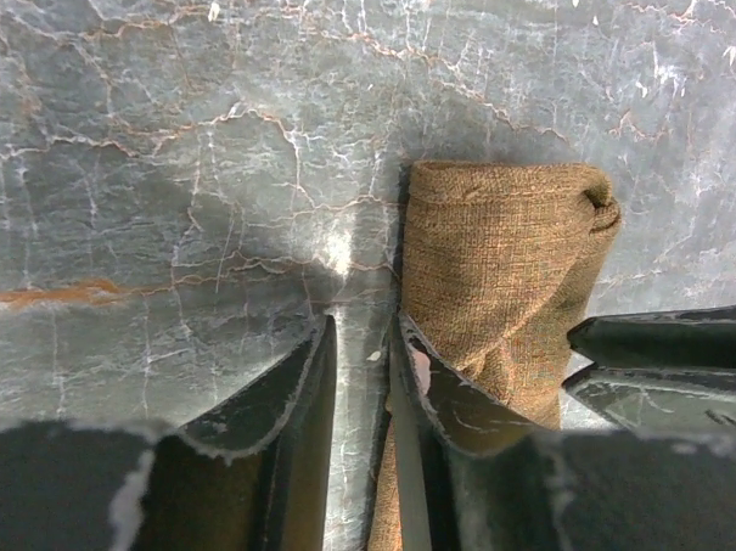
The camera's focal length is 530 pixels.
Prompt: What's the horizontal offset of the gathered napkin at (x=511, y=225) from the tool tip in this view?
A. right: 4 centimetres
B. left: 4 centimetres
Response: A

Prompt: Tell me the distance between the camera and the gathered napkin.
A. 14 centimetres
B. 4 centimetres
C. 26 centimetres
D. 8 centimetres
Response: A

